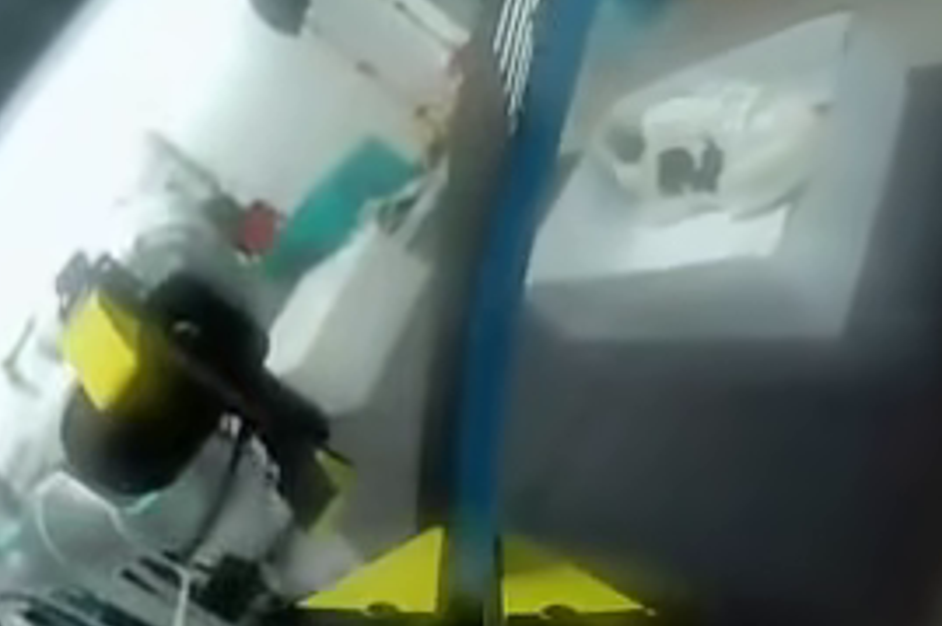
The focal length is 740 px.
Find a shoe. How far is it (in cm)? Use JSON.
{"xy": [726, 148], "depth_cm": 68.4}
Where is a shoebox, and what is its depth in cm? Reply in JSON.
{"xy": [625, 274], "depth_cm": 61.2}
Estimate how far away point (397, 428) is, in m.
1.079
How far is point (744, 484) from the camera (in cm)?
50.1
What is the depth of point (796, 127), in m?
0.613
